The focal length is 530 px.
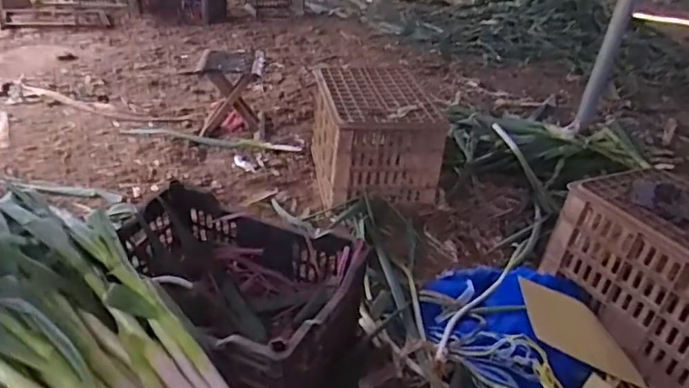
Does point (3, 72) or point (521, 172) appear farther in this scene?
point (3, 72)

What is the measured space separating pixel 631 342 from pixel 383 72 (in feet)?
3.636

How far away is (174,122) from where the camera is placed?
6.953 ft

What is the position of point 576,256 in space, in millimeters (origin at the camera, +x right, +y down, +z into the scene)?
(557, 150, 1280)

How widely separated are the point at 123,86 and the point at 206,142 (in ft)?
2.265

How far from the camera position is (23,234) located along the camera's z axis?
0.893 metres

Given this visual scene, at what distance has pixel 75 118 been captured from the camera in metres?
2.052

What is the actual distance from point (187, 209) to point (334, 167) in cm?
51.9

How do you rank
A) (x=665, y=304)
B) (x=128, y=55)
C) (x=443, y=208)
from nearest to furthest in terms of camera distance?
(x=665, y=304)
(x=443, y=208)
(x=128, y=55)

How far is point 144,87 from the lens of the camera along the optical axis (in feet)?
7.579

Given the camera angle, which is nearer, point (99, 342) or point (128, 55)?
point (99, 342)

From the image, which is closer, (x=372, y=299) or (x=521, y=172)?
(x=372, y=299)

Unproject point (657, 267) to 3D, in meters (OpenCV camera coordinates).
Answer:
(0.649, 0.153, 1.107)

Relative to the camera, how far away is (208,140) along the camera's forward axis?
1886 millimetres

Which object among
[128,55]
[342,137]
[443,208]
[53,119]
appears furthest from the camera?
[128,55]

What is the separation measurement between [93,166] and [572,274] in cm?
147.3

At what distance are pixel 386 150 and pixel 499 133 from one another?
694 mm

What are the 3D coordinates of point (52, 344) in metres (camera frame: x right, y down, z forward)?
(-0.394, 0.202, 0.720)

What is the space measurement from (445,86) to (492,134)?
0.702m

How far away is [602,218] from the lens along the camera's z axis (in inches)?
47.76

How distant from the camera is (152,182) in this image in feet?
5.444

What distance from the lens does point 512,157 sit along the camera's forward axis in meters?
1.910

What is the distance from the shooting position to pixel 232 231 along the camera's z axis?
3.762 ft
